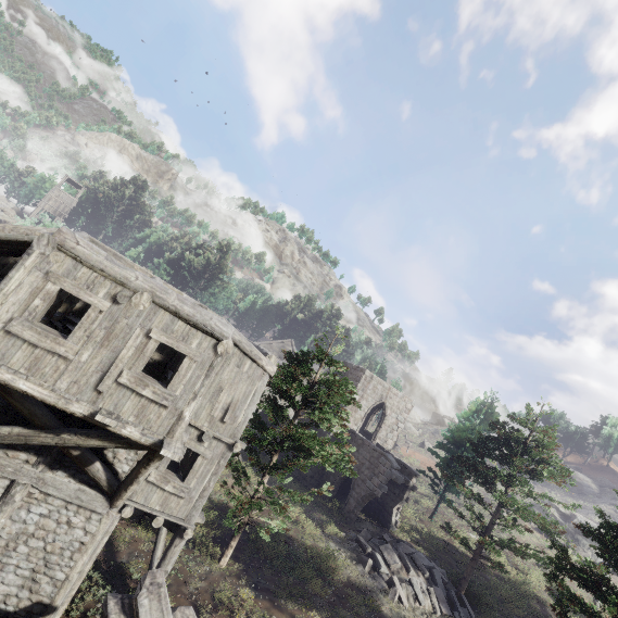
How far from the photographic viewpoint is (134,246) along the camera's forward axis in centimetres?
6490

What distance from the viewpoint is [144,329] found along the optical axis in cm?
823

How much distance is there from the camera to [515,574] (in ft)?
81.7

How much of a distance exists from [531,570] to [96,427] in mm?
32084

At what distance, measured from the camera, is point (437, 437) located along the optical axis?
260 feet

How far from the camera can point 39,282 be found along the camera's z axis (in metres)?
7.42

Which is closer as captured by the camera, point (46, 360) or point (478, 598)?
point (46, 360)

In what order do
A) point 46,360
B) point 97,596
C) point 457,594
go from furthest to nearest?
point 457,594, point 97,596, point 46,360

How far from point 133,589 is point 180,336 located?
29.8 ft

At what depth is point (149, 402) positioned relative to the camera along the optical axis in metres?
8.26

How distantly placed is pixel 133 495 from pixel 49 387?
475cm

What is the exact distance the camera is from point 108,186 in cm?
6466

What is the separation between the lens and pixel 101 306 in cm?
780

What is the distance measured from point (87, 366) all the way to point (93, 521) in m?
5.11

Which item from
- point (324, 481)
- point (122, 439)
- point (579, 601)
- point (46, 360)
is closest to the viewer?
point (46, 360)

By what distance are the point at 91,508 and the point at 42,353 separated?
5007 mm

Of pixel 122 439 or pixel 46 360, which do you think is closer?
pixel 46 360

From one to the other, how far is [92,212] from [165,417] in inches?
2762

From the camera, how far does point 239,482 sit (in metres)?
15.1

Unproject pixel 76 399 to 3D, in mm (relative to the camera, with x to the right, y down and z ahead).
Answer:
(-5039, 1957, 7596)

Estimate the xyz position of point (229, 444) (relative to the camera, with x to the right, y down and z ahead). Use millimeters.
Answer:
(-2570, 4399, 11330)

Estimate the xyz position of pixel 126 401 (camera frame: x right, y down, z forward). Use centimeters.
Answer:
(-421, 213, 808)

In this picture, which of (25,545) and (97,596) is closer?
(25,545)
